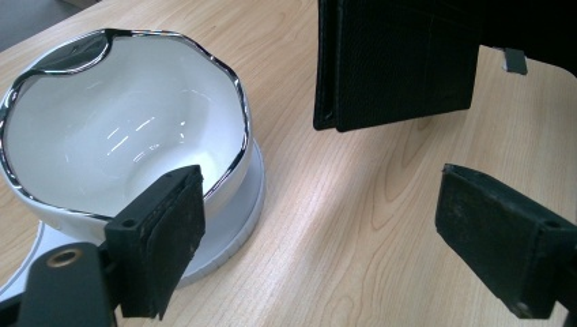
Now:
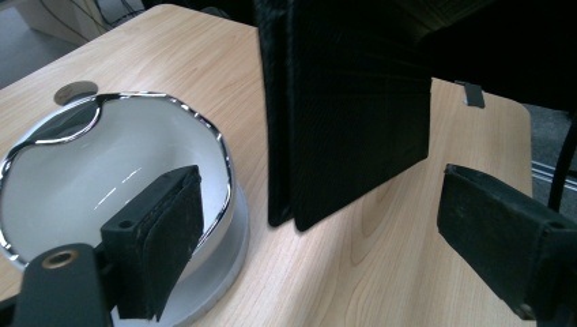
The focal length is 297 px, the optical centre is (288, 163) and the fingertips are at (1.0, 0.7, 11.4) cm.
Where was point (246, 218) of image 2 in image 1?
[262, 176]
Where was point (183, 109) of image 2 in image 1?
[198, 51]
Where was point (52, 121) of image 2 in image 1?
[58, 52]
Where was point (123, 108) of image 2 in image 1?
[135, 48]
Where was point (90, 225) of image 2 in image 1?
[102, 171]
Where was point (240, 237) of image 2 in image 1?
[255, 194]
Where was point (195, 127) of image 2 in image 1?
[211, 72]
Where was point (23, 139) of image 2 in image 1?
[29, 68]
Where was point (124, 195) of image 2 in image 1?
[137, 144]
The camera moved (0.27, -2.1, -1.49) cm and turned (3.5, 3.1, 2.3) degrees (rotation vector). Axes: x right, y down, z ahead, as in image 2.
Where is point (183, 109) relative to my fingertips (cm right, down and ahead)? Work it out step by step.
Same point in image 1: (198, 51)
Lens distortion: small
With the camera's turn undone = (198, 51) rotated by (-3.5, -3.1, -2.3) degrees = (178, 73)
Disparity in y = 73 - 109 = -36 px
Pixels from centre = 73 - 163 = -90 px
Depth = (focal length * move down - pixels from centre * move ahead) / disparity = (297 * (-2.1) - (-90) * (-1.49)) / (-36) = (-623.7 - 134.1) / (-36) = -757.8 / (-36) = 21.0 cm
Right of the camera: about -7.6 cm
Down from the camera: about -3.9 cm
From the fingertips = (right, down, depth) - fingertips = (-7.6, -3.9, 21.0) - (1.0, 0.7, 11.4) = (-8.6, -4.6, 9.6) cm
If I closed now, would that point be between the fingertips? no
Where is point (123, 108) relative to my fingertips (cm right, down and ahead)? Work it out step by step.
Same point in image 1: (135, 48)
Lens distortion: small
With the camera's turn undone = (135, 48) rotated by (-3.5, -3.1, -2.3) degrees = (113, 72)
Disparity in y = 72 - 108 = -36 px
Pixels from centre = 72 - 163 = -91 px
Depth = (focal length * move down - pixels from centre * move ahead) / disparity = (297 * (-2.1) - (-91) * (-1.49)) / (-36) = (-623.7 - 135.59) / (-36) = -759.29 / (-36) = 21.1 cm
Right of the camera: about -11.9 cm
Down from the camera: about -4.0 cm
From the fingertips = (right, down, depth) - fingertips = (-11.9, -4.0, 21.1) - (1.0, 0.7, 11.4) = (-12.9, -4.7, 9.7) cm
If I closed now, would that point be between the fingertips? no
